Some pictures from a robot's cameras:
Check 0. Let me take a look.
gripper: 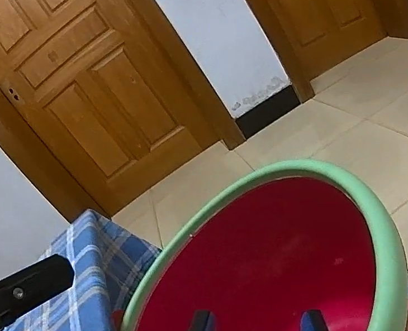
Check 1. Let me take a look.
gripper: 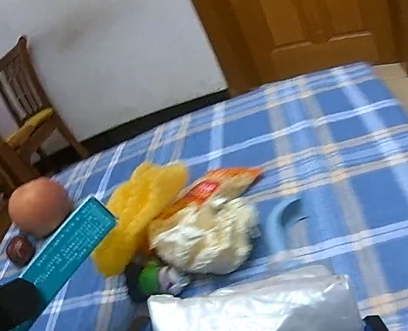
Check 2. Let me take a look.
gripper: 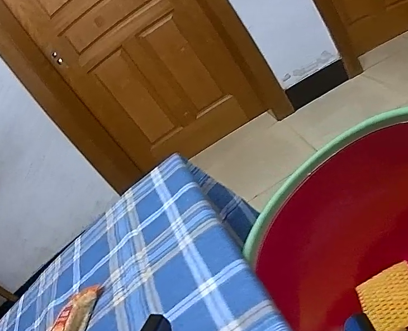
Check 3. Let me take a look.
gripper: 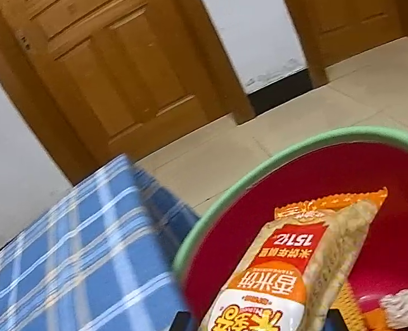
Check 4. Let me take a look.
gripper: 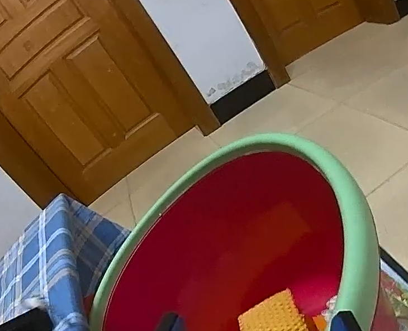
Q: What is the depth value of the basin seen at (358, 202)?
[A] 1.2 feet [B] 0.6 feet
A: B
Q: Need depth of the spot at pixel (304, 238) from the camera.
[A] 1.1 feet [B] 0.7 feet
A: A
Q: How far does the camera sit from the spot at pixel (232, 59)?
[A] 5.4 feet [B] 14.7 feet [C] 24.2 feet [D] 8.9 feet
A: A
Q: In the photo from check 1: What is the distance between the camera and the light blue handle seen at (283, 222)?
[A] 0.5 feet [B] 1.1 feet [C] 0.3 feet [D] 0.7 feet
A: D
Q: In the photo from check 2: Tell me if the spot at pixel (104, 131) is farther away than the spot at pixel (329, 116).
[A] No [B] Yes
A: B
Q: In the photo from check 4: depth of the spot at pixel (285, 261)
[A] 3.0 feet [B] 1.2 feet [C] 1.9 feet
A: B
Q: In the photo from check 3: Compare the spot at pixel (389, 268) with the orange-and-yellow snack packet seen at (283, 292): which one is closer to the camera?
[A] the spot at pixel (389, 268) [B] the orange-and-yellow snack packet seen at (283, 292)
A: B
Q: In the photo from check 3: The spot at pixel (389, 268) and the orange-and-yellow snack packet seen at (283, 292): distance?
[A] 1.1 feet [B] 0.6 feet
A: A
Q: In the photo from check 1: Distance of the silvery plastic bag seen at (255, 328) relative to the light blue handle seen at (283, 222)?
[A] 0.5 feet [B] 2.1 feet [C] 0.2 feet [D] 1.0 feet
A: A
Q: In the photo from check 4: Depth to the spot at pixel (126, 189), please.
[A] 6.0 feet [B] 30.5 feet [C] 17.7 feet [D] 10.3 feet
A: A
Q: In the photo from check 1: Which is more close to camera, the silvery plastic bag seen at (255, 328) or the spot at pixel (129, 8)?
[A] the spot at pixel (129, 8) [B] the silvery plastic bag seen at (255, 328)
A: B
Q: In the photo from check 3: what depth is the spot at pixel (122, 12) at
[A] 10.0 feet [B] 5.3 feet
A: B
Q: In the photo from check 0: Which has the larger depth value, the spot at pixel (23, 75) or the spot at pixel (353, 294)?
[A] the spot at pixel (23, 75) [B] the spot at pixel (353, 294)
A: A
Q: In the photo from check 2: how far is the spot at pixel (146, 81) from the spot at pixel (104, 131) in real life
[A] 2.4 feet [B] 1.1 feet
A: B
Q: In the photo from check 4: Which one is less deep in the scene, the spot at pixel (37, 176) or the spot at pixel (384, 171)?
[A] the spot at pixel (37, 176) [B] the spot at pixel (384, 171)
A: B
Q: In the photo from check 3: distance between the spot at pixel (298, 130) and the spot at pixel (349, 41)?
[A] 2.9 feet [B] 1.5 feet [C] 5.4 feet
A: A
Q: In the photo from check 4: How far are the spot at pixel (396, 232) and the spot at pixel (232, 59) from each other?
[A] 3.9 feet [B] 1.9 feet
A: A
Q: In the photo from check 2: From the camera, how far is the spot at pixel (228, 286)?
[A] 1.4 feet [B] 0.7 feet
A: B
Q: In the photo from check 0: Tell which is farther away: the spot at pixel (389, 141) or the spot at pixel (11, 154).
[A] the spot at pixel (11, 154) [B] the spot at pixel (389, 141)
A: A
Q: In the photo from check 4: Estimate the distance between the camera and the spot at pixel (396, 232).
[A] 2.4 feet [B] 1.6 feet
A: A
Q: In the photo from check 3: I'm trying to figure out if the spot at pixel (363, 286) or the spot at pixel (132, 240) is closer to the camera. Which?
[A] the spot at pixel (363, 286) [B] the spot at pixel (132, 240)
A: B
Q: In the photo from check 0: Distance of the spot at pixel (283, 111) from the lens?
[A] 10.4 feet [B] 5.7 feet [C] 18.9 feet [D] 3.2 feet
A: B
